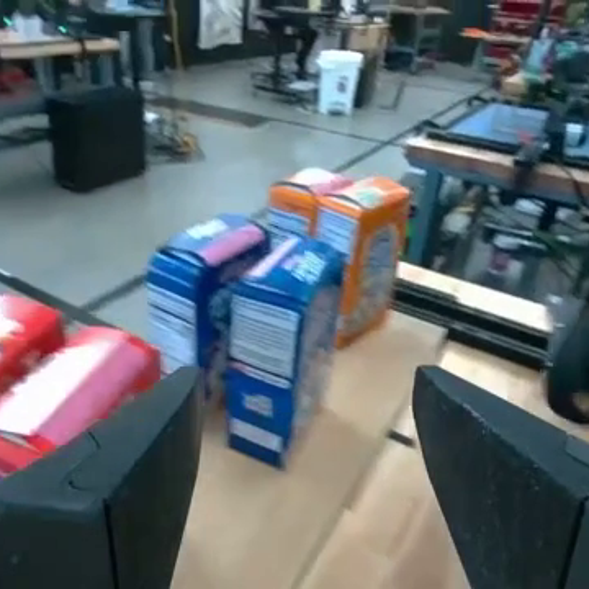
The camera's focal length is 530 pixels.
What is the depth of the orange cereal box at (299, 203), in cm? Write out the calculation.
Real span: about 4.2 cm
Edges: (274, 185), (316, 216)
Span in pixels = sqrt((316 - 274)^2 + (216 - 185)^2) = 52 px
Depth = focal length * real span / span in pixels = 530 * 4.2 / 52 = 42.8 cm
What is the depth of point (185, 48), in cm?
617.5
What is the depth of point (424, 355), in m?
0.44
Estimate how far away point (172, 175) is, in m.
3.87
